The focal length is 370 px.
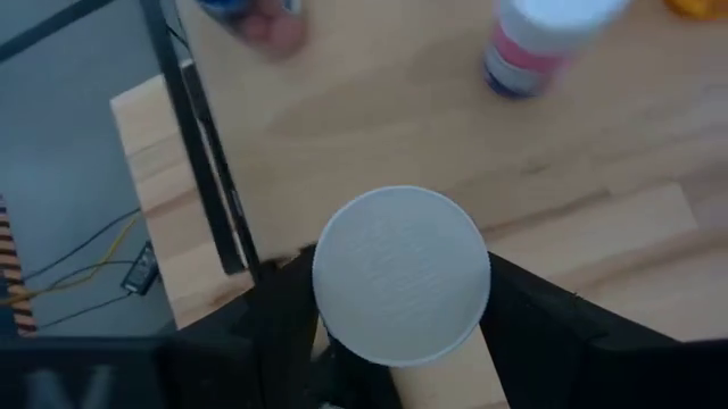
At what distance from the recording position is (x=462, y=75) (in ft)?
0.655

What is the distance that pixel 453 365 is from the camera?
0.336 m

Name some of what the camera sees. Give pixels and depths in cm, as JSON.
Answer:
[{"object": "white cap", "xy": [400, 276], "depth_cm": 8.7}]

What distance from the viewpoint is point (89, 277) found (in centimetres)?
136.7

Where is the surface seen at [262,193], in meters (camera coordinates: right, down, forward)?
(-0.062, -0.008, 0.221)

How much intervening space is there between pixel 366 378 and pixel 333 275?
0.280 meters

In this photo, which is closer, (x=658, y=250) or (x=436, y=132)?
(x=436, y=132)

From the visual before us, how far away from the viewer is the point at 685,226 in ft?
0.987

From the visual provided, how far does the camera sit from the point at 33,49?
1.529m

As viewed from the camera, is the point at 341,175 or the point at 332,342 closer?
the point at 341,175

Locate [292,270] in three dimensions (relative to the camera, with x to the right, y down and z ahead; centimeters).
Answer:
(-1.8, 1.5, 9.0)

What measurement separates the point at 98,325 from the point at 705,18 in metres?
1.704

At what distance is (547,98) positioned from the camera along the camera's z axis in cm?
18.9

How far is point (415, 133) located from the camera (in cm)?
20.2

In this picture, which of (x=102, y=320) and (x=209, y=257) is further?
(x=102, y=320)

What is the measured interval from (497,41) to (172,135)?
1.203ft

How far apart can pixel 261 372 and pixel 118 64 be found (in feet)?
5.839

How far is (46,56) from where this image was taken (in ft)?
4.971
